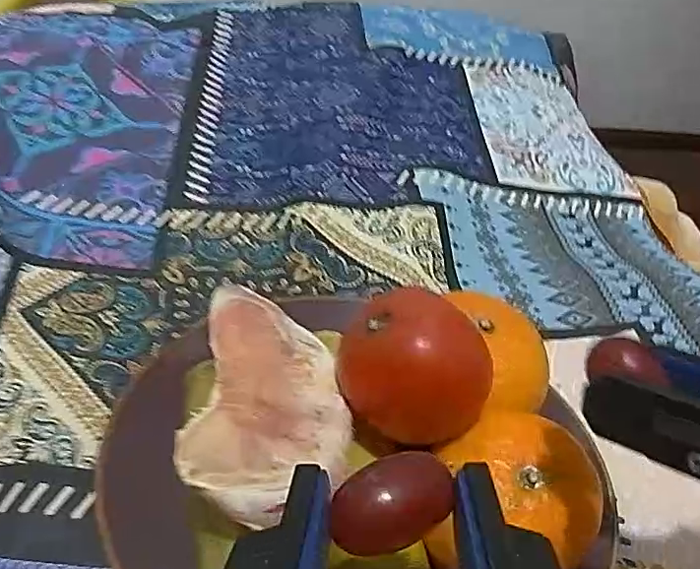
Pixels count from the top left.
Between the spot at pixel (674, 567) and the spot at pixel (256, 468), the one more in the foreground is the spot at pixel (256, 468).
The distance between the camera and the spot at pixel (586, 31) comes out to 1.48 m.
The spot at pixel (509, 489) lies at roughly 0.17 m from the camera.
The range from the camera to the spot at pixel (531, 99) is 0.46 m.
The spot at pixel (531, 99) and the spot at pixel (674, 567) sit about 0.37 m from each other.
